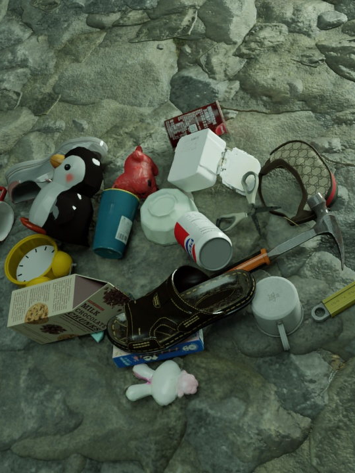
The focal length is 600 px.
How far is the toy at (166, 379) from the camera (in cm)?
100.3
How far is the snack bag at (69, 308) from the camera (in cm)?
105.9
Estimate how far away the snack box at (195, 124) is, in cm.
124.8
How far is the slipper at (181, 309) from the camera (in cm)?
99.2
